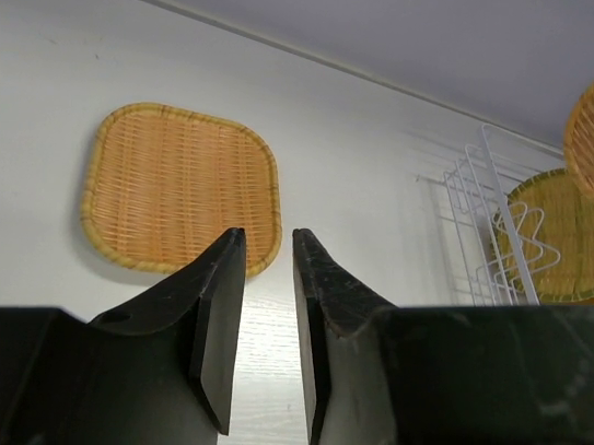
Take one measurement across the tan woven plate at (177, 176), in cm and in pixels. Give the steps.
Actual size ≈ 19.3 cm
Edges: (87, 174), (279, 213)
Size in pixels = sqrt((279 - 87)^2 + (213 - 174)^2) = 196 px
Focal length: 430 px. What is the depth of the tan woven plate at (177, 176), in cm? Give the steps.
Depth = focal length * actual size / size in pixels = 430 * 19.3 / 196 = 42.3 cm
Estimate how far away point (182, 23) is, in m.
0.606
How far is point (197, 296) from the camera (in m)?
0.086
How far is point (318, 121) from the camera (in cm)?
61.2
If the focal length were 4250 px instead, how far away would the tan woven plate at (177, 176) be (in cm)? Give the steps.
Depth = focal length * actual size / size in pixels = 4250 * 19.3 / 196 = 418.5 cm
